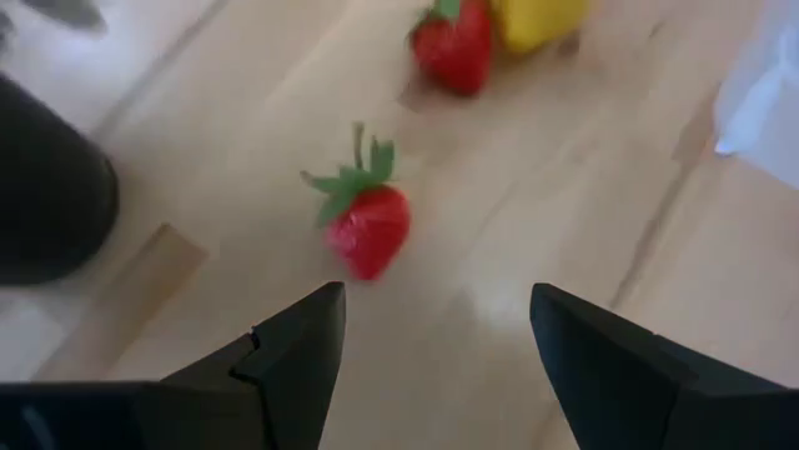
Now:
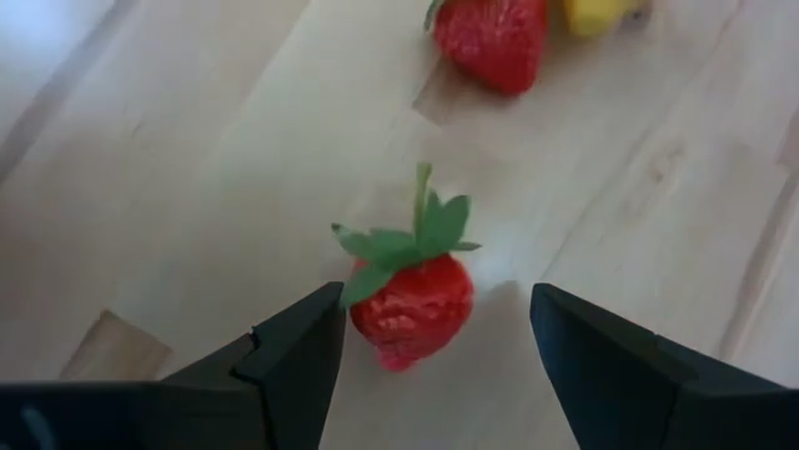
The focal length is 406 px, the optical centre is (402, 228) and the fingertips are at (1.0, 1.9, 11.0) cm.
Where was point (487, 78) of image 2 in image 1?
[447, 80]
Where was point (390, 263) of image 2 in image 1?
[349, 193]
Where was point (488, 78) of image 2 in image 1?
[448, 80]
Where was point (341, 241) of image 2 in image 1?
[312, 184]
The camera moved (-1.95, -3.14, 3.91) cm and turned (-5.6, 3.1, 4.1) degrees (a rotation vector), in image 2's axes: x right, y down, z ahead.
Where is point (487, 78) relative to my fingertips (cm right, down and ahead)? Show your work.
Match in image 1: (447, 80)
Lens distortion: small
With the camera's turn undone = (447, 80) rotated by (5.6, -3.1, -4.1) degrees = (414, 32)
Parallax in x = 414 - 487 = -73 px
Pixels from centre = 414 - 402 = 12 px
Depth = (focal length · move right - pixels from centre · move ahead) / parallax = (406 · (-1.95) - 12 · 3.91) / (-73) = (-791.7 - 46.92) / (-73) = -838.62 / (-73) = 11.5 cm
Right of the camera = (x - centre x) · depth / focal length = (487 - 402) · 11.5 / 406 = 2.4 cm
Down from the camera = (y - centre y) · depth / focal length = (78 - 228) · 11.5 / 406 = -4.2 cm
From the fingertips = (right, down, depth) - fingertips = (2.4, -4.2, 11.5) - (1.0, 1.9, 11.0) = (1.4, -6.1, 0.5) cm
Is that point where the fingertips would close? no
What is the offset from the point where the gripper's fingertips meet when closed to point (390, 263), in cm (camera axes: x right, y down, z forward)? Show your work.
Match in image 1: (349, 193)
Lens distortion: small
With the camera's turn undone = (349, 193) rotated by (5.6, -3.1, -4.1) degrees = (322, 157)
Parallax in y = 157 - 263 = -106 px
Pixels from centre = 157 - 228 = -71 px
Depth = (focal length · move down - pixels from centre · move ahead) / parallax = (406 · (-3.14) - (-71) · 3.91) / (-106) = (-1274.84 - (-277.61)) / (-106) = -997.23 / (-106) = 9.4 cm
Right of the camera = (x - centre x) · depth / focal length = (390 - 402) · 9.4 / 406 = -0.3 cm
Down from the camera = (y - centre y) · depth / focal length = (263 - 228) · 9.4 / 406 = 0.8 cm
From the fingertips = (right, down, depth) - fingertips = (-0.3, 0.8, 9.4) - (1.0, 1.9, 11.0) = (-1.3, -1.1, -1.6) cm
Is that point where the fingertips would close? maybe
